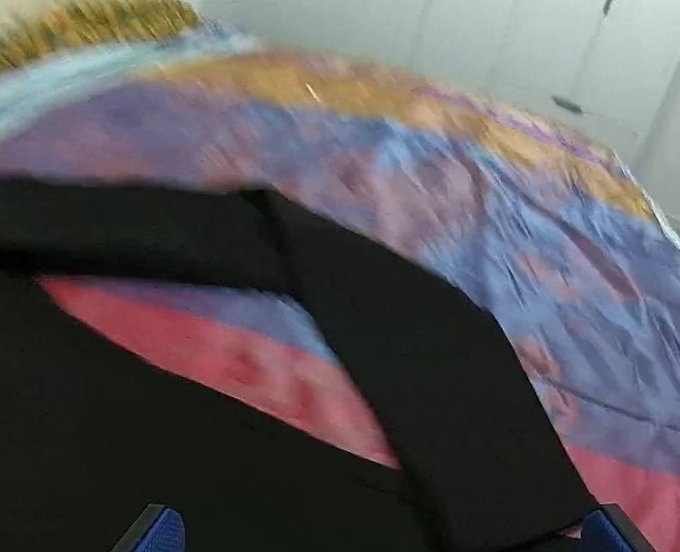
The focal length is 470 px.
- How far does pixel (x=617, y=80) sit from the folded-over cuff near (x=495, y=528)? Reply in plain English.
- The estimated distance from pixel (x=617, y=80) to the folded-over cuff near (x=495, y=528) is 2.132 m.
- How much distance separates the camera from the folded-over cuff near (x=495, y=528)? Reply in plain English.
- From where the picture was taken, the folded-over cuff near (x=495, y=528) is about 0.193 m away.
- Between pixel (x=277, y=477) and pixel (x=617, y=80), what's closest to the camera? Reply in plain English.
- Depth-wise, of pixel (x=277, y=477) and pixel (x=617, y=80), the nearer is pixel (x=277, y=477).
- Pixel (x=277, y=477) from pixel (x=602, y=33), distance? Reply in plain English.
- The distance from pixel (x=277, y=477) to pixel (x=602, y=33) is 2.158 m.
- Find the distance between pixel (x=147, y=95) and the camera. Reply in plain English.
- From the viewpoint of this photo, pixel (x=147, y=95) is 0.789 m away.
